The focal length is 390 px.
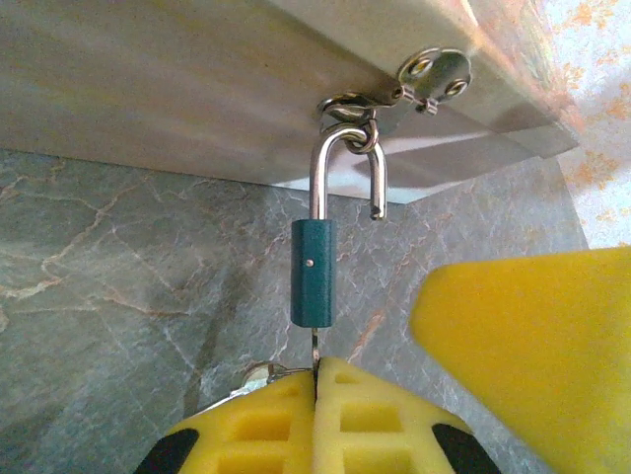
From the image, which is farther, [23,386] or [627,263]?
[23,386]

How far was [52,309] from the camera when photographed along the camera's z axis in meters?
0.088

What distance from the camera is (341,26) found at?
0.204 ft

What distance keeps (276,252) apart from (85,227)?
62mm

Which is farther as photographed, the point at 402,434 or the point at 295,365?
the point at 295,365

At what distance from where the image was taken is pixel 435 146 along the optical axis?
0.129 metres

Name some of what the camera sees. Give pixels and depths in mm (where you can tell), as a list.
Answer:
- key ring (261, 372)
- pink tin (198, 88): 77 mm
- grey marbled table (118, 268): 100 mm
- padlock (313, 286): 88 mm
- hasp (434, 72): 79 mm

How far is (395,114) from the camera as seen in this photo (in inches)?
3.51

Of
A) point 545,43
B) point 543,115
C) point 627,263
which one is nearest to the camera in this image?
point 627,263

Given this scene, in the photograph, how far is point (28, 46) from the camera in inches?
2.36

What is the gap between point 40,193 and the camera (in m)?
0.092

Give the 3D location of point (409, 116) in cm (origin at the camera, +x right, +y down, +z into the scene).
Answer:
(2.5, -3.1, 9.9)

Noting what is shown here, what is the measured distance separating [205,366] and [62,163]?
66mm

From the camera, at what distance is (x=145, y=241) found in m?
0.107

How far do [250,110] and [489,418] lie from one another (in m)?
0.220

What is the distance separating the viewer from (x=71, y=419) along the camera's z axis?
3.36 inches

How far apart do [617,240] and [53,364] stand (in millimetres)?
700

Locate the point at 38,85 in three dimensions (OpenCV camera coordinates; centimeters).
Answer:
(-4.9, -2.7, 6.9)
